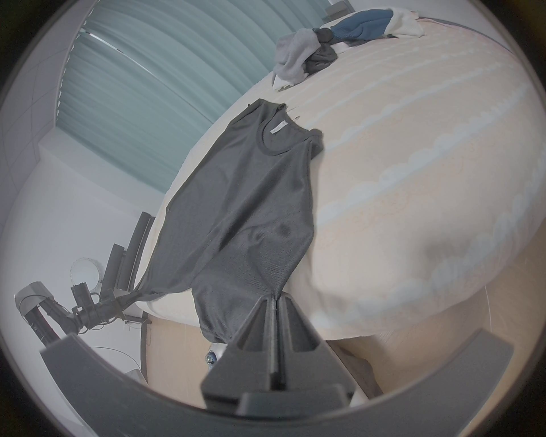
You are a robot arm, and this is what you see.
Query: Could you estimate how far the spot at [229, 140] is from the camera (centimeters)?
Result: About 37.1 cm from the camera.
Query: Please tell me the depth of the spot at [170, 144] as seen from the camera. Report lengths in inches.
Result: 60.7 in, roughly.
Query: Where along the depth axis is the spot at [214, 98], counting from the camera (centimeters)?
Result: Maybe 117.8 cm.
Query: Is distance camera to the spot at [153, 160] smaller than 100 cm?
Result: no
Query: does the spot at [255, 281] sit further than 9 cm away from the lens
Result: yes
